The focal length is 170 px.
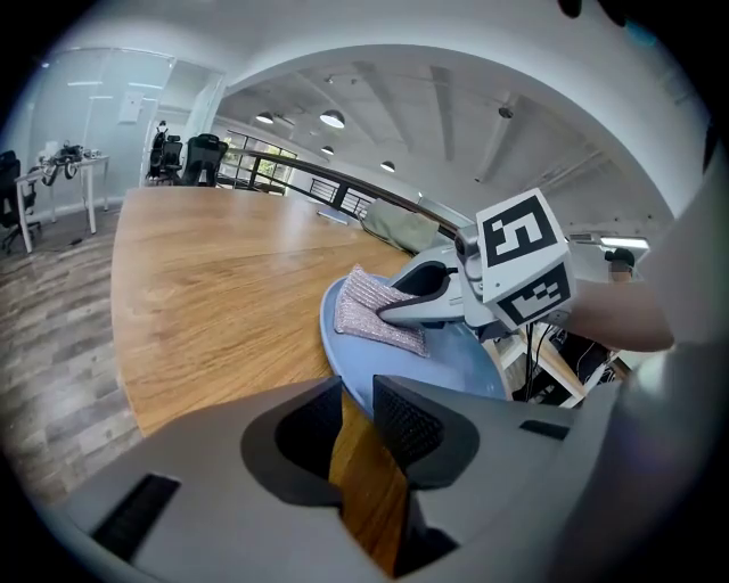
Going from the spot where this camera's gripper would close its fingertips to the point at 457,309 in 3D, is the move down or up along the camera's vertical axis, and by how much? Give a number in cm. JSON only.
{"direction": "up", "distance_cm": 3.7}

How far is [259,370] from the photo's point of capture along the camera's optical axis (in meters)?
0.113

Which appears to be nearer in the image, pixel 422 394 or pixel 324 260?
pixel 422 394

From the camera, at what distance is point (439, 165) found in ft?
14.008

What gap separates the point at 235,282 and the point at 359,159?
6.610 m

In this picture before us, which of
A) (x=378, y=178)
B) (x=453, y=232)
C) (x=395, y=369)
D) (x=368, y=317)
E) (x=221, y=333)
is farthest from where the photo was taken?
(x=378, y=178)

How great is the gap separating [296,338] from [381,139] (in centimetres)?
655.5

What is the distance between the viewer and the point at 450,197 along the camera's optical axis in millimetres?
4633

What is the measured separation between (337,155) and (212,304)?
23.060 ft

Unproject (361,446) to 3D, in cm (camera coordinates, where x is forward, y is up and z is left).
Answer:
(9.8, -11.2, 0.0)

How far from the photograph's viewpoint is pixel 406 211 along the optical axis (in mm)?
734

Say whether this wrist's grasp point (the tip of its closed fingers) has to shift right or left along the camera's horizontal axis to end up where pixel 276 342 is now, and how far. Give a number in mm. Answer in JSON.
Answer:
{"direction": "left", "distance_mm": 84}

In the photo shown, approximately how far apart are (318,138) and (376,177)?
2.559 meters

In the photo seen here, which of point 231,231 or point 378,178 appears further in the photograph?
point 378,178

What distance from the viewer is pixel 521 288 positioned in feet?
0.277

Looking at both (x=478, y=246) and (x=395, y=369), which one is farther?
(x=395, y=369)

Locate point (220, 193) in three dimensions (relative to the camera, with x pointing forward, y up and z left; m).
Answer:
(0.420, 0.324, 0.464)

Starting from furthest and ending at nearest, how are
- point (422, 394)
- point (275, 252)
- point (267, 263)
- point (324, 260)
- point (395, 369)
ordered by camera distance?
point (324, 260), point (275, 252), point (267, 263), point (395, 369), point (422, 394)

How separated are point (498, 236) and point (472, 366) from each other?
6.86 inches

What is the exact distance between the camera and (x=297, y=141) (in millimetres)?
4621

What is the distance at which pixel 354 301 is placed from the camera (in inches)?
7.94

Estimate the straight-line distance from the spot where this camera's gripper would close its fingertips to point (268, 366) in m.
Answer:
0.083

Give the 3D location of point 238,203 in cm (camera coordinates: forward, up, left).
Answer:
(40.0, 25.5, 35.6)

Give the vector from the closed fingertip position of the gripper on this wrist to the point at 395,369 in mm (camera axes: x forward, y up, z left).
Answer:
(48, -24, -25)

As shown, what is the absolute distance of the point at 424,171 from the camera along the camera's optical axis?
452.8 cm

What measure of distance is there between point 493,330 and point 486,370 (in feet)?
0.324

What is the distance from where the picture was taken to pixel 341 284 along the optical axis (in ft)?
0.671
